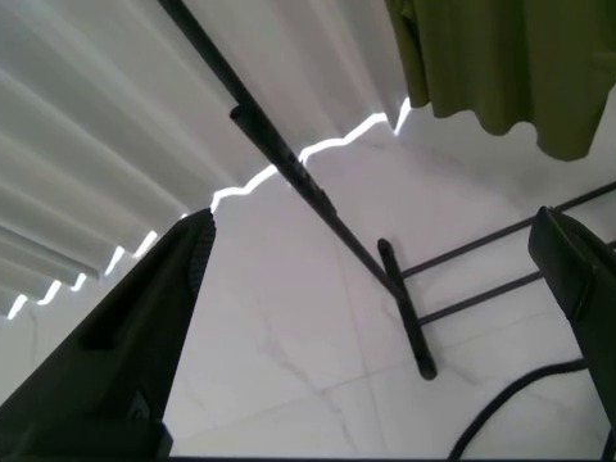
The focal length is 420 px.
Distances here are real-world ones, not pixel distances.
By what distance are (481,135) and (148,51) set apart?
0.990m

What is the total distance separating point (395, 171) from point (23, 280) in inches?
60.66

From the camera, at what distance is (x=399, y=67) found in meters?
1.307

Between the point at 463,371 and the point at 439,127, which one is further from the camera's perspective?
the point at 439,127

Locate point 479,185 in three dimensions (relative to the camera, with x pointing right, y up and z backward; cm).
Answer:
(49.7, 13.1, -116.7)

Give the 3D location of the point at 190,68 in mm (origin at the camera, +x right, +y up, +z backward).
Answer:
(-330, 461, -1205)

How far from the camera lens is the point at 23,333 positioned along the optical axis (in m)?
1.772

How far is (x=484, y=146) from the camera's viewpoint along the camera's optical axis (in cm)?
122.1

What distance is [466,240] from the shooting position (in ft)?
3.615

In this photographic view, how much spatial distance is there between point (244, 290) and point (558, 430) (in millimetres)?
941

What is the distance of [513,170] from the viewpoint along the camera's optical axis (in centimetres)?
113.8

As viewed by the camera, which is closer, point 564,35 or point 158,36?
point 564,35

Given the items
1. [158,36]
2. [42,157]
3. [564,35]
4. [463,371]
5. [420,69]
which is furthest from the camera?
[42,157]

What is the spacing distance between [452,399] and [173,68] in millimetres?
1140

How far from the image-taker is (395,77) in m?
1.326

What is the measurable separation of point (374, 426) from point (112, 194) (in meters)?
1.145

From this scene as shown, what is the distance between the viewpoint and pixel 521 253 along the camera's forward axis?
1009 millimetres

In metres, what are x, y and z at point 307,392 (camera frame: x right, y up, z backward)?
(0.001, -0.431, -1.108)

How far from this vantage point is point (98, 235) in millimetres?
1632

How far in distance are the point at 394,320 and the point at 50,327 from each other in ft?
4.615

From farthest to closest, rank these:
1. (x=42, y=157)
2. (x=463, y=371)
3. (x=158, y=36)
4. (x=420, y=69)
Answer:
(x=42, y=157) > (x=158, y=36) > (x=463, y=371) > (x=420, y=69)

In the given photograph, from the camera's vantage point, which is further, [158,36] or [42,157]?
[42,157]

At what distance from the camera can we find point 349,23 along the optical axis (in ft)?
3.817
